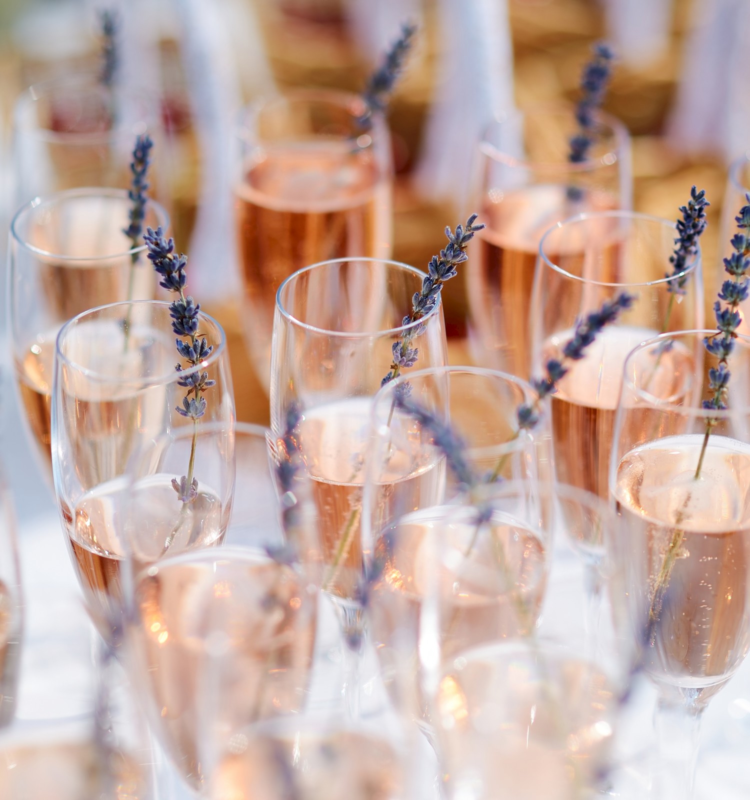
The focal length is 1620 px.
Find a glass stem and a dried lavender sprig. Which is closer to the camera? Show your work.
Glass stem: at (592, 607), depth ≈ 55.4 cm
Dried lavender sprig: at (184, 348), depth ≈ 45.7 cm
Comparison: 45.7 < 55.4
Answer: dried lavender sprig
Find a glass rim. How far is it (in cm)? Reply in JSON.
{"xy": [137, 380], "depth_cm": 44.7}
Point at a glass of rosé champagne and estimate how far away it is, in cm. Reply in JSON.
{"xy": [337, 402], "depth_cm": 50.7}
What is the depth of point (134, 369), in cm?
51.6
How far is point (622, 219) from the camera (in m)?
0.561
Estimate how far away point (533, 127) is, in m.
0.693
